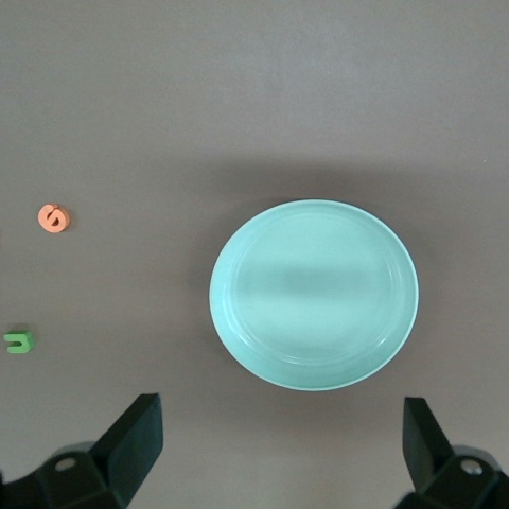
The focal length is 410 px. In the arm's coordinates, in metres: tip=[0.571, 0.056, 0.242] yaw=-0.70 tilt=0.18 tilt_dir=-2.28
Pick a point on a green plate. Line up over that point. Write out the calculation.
Green plate: pixel (314, 293)
Where the gripper would land: (299, 244)
Offset right in the picture ≈ 0.013 m
Offset up in the picture ≈ -0.050 m
Picture right, in the arm's axes = (cos(yaw), sin(yaw)) = (cos(-0.70), sin(-0.70)) = (0.765, -0.644)
Picture up, in the arm's axes = (-sin(yaw), cos(yaw)) = (0.644, 0.765)
Move = offset right × picture right + offset up × picture up = 0.013 × (0.765, -0.644) + (-0.050) × (0.644, 0.765) = (-0.022, -0.047) m
Goal = tip + move = (0.571, 0.056) + (-0.022, -0.047) = (0.549, 0.009) m
Length of the move = √((-0.022)² + (-0.047)²) = 0.052 m
Lined up before moving (within 0.02 m)? 0.052 ≥ 0.02, so no
